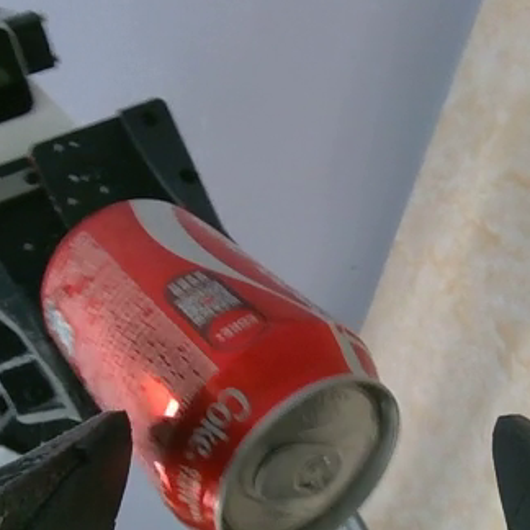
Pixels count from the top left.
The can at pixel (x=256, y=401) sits 1.6 cm from the gripper's fingertips.
